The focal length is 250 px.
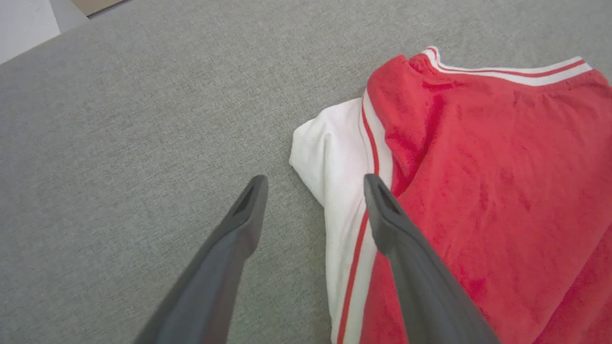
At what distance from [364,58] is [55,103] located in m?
0.226

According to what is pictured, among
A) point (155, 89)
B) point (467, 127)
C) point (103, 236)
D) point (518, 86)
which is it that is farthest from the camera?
point (518, 86)

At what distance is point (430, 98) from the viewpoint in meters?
0.190

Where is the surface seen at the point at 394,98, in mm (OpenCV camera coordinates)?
(65, -54, 177)

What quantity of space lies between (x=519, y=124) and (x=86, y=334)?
1.102 feet

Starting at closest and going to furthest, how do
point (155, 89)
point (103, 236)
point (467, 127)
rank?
point (103, 236) < point (155, 89) < point (467, 127)

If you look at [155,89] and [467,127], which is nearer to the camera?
[155,89]

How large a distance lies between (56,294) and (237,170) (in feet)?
0.404

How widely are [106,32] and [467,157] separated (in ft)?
0.962

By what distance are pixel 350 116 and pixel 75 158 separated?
182 mm

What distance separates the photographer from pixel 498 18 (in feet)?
0.750

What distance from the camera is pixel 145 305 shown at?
0.136 metres

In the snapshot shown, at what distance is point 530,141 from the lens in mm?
194

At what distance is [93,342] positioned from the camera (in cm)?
12.9

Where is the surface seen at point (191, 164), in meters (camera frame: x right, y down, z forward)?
(-0.073, -0.005, 0.156)

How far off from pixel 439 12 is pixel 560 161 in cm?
16.7

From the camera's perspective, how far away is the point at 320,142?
0.157 m

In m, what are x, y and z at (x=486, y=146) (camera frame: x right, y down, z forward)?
(0.142, -0.020, 0.187)

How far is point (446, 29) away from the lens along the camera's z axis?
21.4cm

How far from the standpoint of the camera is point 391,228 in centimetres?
7.8

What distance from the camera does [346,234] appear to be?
141 millimetres

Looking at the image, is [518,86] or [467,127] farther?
[518,86]

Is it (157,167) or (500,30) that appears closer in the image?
(157,167)
